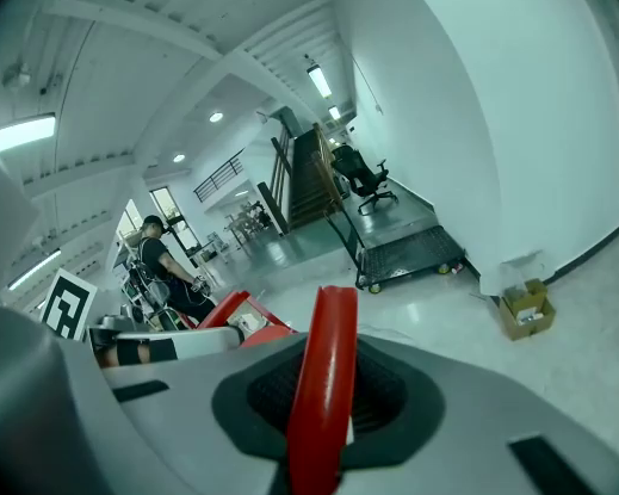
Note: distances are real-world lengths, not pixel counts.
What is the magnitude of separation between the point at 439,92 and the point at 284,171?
4.976m

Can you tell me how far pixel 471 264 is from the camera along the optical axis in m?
1.006

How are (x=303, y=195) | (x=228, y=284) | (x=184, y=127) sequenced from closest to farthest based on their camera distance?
1. (x=228, y=284)
2. (x=303, y=195)
3. (x=184, y=127)

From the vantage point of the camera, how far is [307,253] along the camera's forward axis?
2388 millimetres

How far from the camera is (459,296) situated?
0.967m

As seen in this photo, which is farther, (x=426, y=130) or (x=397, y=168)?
(x=397, y=168)

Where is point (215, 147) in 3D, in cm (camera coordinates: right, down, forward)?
(-447.6, -459.9, 744.0)

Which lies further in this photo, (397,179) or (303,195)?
(303,195)

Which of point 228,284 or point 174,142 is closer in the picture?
point 228,284

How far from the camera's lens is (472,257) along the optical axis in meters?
0.968

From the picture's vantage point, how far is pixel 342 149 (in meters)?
2.133

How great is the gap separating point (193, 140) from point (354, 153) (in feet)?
25.125

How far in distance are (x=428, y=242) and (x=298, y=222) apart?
3086 millimetres

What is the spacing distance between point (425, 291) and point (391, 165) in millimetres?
2572

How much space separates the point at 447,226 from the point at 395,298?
79.8cm

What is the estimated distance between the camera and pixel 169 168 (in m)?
7.189

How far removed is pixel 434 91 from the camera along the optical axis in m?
0.644

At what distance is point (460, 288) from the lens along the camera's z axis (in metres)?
1.010

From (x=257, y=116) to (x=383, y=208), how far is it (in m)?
7.149

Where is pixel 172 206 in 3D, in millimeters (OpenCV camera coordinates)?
(-6767, -1938, 7832)

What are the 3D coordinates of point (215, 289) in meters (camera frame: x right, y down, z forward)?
(-1.729, 0.757, 3.135)

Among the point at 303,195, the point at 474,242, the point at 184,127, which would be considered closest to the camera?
the point at 474,242

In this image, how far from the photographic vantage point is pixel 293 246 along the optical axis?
2.974 metres
